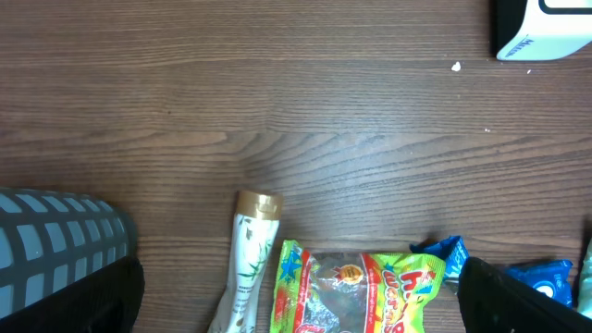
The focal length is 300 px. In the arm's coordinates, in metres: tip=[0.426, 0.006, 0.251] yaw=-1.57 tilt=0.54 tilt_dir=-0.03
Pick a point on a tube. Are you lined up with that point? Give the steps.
Tube: at (257, 213)
Going straight down, the gripper lands at: (292, 215)
Gap right in the image ≈ -0.035 m
Gap up in the image ≈ 0.005 m
Image right, in the arm's axes = (cos(yaw), sin(yaw)) = (cos(-1.57), sin(-1.57)) = (0.001, -1.000)
Image up, in the arm's axes = (-sin(yaw), cos(yaw)) = (1.000, 0.001)
Move = gap right × image right + gap up × image up = -0.035 × (0.001, -1.000) + 0.005 × (1.000, 0.001) = (0.005, 0.035) m
Target = tip + move = (0.426, 0.006) + (0.005, 0.035) = (0.431, 0.041) m
Length of the move = √(0.005² + 0.035²) = 0.035 m
Lined up (within 0.02 m)? 0.035 ≥ 0.02, so no
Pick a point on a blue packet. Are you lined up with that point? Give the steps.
Blue packet: at (543, 277)
Going straight down, the gripper lands at: (292, 215)
Gap right in the image ≈ 0.270 m
Gap up in the image ≈ -0.060 m
Image right, in the arm's axes = (cos(yaw), sin(yaw)) = (cos(-1.57), sin(-1.57)) = (0.001, -1.000)
Image up, in the arm's axes = (-sin(yaw), cos(yaw)) = (1.000, 0.001)
Move = gap right × image right + gap up × image up = 0.270 × (0.001, -1.000) + (-0.060) × (1.000, 0.001) = (-0.060, -0.270) m
Target = tip + move = (0.426, 0.006) + (-0.060, -0.270) = (0.366, -0.264) m
Length of the move = √((-0.060)² + (-0.270)²) = 0.277 m
Lined up (within 0.02 m)? 0.277 ≥ 0.02, so no
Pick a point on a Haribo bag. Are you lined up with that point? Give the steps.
Haribo bag: at (352, 292)
Going straight down, the gripper lands at: (292, 215)
Gap right in the image ≈ 0.063 m
Gap up in the image ≈ -0.075 m
Image right, in the arm's axes = (cos(yaw), sin(yaw)) = (cos(-1.57), sin(-1.57)) = (0.001, -1.000)
Image up, in the arm's axes = (-sin(yaw), cos(yaw)) = (1.000, 0.001)
Move = gap right × image right + gap up × image up = 0.063 × (0.001, -1.000) + (-0.075) × (1.000, 0.001) = (-0.075, -0.063) m
Target = tip + move = (0.426, 0.006) + (-0.075, -0.063) = (0.351, -0.057) m
Length of the move = √((-0.075)² + (-0.063)²) = 0.098 m
Lined up (within 0.02 m)? 0.098 ≥ 0.02, so no
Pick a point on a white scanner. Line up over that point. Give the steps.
White scanner: at (543, 29)
Going straight down, the gripper lands at: (292, 215)
Gap right in the image ≈ 0.257 m
Gap up in the image ≈ 0.199 m
Image right, in the arm's axes = (cos(yaw), sin(yaw)) = (cos(-1.57), sin(-1.57)) = (0.001, -1.000)
Image up, in the arm's axes = (-sin(yaw), cos(yaw)) = (1.000, 0.001)
Move = gap right × image right + gap up × image up = 0.257 × (0.001, -1.000) + 0.199 × (1.000, 0.001) = (0.199, -0.257) m
Target = tip + move = (0.426, 0.006) + (0.199, -0.257) = (0.625, -0.251) m
Length of the move = √(0.199² + (-0.257)²) = 0.325 m
Lined up already (within 0.02 m)? 0.325 ≥ 0.02, so no
